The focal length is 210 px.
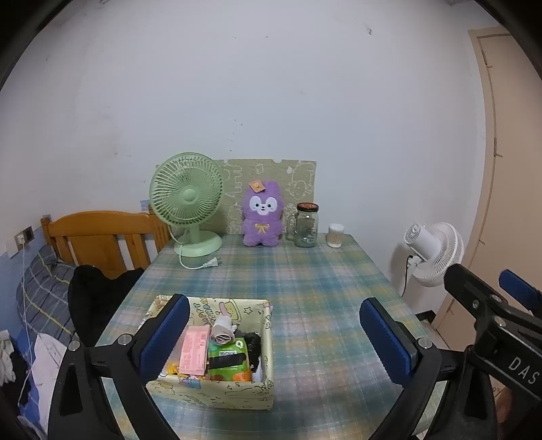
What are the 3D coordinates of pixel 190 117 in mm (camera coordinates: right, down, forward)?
(-288, -418, 604)

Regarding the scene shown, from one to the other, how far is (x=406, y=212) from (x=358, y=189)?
0.928ft

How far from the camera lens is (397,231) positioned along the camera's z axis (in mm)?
837

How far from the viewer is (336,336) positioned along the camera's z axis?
360mm

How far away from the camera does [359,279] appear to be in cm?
53.2

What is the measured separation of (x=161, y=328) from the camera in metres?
0.076

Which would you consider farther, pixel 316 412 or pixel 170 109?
pixel 170 109

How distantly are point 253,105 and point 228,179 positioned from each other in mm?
282

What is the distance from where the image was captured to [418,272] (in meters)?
0.715

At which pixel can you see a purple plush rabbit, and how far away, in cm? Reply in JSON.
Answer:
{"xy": [262, 217], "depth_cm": 67.2}

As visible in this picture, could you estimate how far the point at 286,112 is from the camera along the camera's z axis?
2.044 ft

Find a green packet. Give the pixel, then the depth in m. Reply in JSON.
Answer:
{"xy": [227, 362], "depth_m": 0.234}

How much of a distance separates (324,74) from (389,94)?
28.3cm

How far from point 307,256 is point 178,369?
50.1 centimetres

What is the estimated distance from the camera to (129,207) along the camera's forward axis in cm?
71.0

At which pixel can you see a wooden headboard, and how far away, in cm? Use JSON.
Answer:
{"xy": [98, 237], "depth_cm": 72.2}

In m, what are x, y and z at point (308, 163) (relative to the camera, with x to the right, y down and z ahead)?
(0.125, -0.262, 0.704)

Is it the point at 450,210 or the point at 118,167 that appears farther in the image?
the point at 450,210

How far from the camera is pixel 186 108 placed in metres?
0.586

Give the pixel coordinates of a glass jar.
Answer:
[307, 225]

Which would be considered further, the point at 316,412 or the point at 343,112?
the point at 343,112

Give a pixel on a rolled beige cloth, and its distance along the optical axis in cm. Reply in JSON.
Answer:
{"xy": [222, 333], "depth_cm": 24.5}

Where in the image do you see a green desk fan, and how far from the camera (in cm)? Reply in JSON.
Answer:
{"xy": [188, 203], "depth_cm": 52.1}
